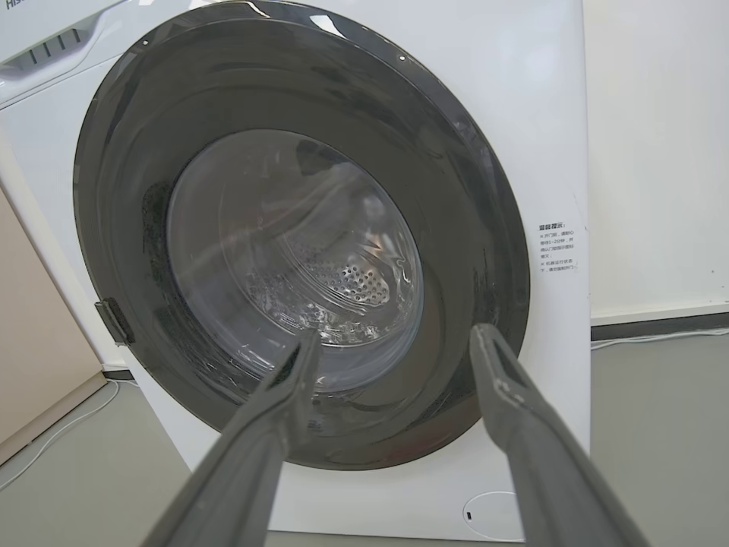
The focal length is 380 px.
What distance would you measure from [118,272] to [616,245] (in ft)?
3.023

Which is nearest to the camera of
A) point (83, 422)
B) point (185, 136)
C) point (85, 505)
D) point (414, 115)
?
point (414, 115)

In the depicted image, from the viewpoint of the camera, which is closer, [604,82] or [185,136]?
[185,136]

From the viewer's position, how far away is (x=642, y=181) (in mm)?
727

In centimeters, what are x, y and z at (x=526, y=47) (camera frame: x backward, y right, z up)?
(-25.4, 11.6, 16.2)

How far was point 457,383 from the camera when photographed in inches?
13.19

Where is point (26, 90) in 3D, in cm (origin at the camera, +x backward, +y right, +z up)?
(-37.9, -34.0, 18.5)

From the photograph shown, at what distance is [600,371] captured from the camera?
75.6 centimetres

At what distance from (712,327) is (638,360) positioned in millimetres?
235

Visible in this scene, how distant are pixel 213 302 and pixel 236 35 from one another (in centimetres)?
28.9

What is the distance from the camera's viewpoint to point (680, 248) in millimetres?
765

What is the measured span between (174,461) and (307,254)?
69.4 cm

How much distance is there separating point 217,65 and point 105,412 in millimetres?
1151

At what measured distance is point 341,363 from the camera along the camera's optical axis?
0.423m

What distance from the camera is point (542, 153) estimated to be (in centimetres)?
27.8

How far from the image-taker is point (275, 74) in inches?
11.03

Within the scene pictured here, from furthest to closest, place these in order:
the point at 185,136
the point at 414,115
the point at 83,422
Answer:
the point at 83,422 > the point at 185,136 > the point at 414,115

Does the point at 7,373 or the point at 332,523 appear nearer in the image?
the point at 332,523

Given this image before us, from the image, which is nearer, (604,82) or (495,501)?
(495,501)

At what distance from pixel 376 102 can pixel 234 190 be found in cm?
19.4

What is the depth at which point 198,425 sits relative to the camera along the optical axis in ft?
1.697

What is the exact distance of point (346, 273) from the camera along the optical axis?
41.4cm

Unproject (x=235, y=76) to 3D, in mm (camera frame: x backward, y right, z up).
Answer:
(-292, -100, 153)
